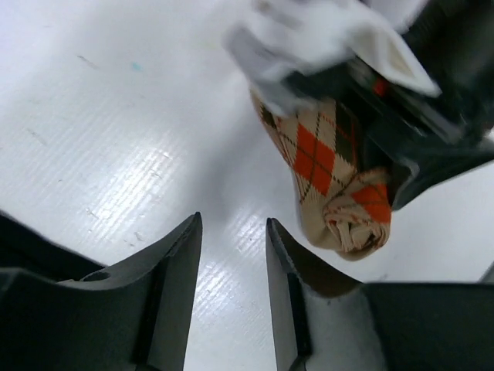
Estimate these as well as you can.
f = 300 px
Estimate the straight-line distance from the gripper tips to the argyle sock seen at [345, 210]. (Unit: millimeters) 97
